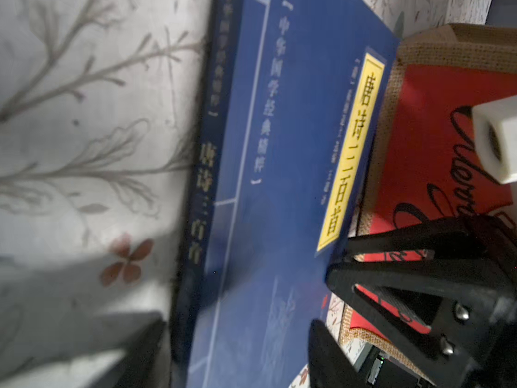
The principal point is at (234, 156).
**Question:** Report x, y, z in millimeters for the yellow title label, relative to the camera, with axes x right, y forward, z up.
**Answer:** (67, 151, 41)

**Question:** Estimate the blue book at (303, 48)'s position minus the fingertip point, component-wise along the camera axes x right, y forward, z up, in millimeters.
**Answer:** (21, 1, 82)

